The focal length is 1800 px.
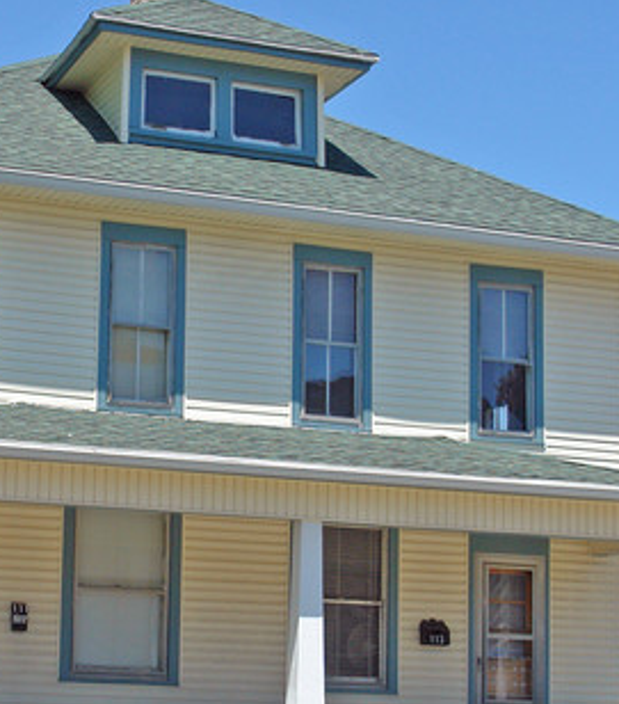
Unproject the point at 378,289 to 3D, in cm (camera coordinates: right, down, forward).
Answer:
(78, -71, 2064)

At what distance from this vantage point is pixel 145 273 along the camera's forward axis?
64.7ft

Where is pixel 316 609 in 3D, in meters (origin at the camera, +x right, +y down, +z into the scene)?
(0.07, 2.54, 17.74)

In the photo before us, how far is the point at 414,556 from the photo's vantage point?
20438 mm

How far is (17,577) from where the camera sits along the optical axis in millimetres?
18679

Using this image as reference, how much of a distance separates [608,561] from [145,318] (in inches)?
245

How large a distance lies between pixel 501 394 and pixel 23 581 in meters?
6.07

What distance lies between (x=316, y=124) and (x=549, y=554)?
18.9 ft

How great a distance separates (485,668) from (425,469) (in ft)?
11.5

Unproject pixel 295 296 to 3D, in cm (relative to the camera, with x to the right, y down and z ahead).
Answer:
(-16, -63, 2028)

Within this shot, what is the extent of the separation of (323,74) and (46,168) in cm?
417

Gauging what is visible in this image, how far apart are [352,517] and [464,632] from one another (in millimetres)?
3131

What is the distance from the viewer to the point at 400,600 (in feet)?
66.6

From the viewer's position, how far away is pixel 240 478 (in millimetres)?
17673

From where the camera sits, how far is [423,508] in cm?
1838

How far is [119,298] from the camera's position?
64.1 ft

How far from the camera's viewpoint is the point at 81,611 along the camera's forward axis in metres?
18.9

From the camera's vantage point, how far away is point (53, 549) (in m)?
18.9
